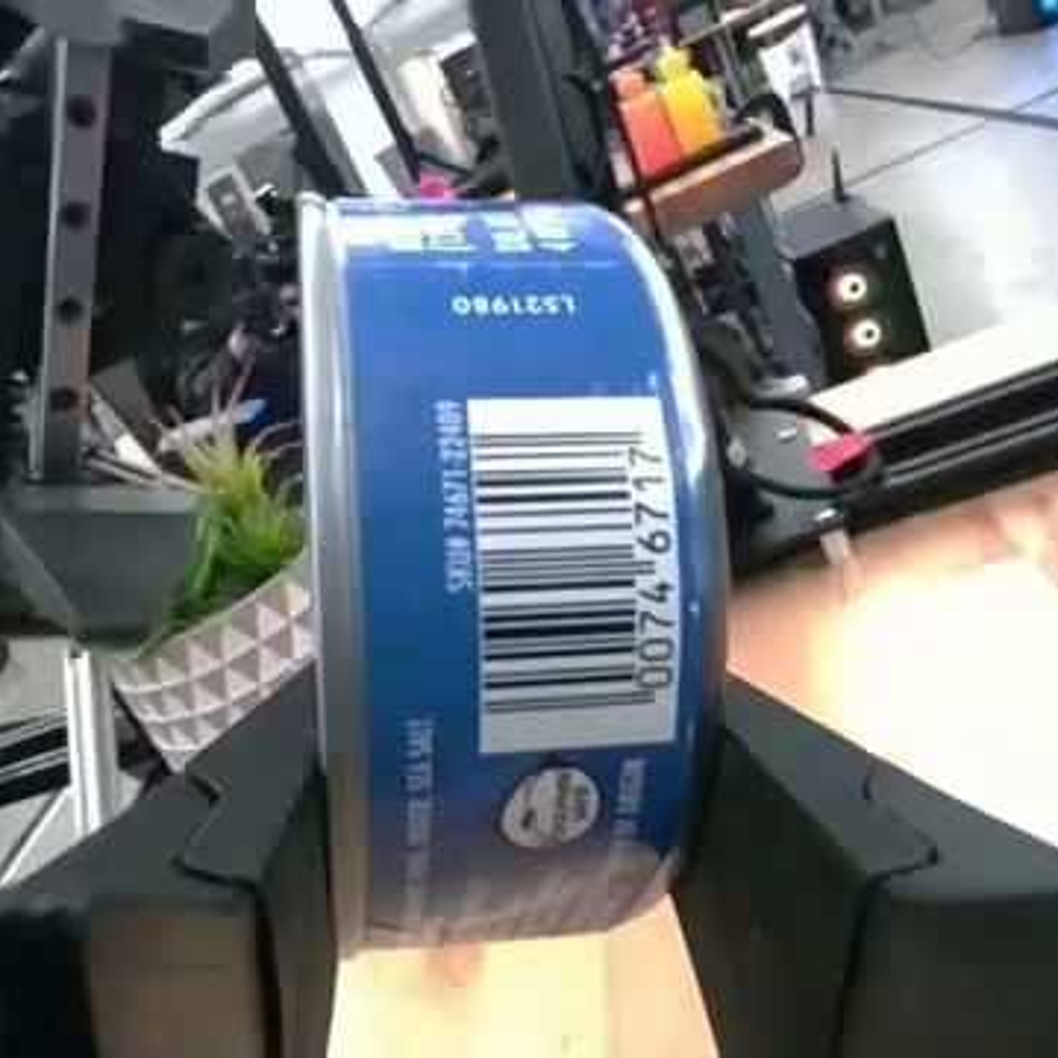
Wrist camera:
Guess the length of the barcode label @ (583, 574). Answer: 0.029 m
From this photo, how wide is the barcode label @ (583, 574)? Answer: 0.017 m
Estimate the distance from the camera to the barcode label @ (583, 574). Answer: 0.077 m
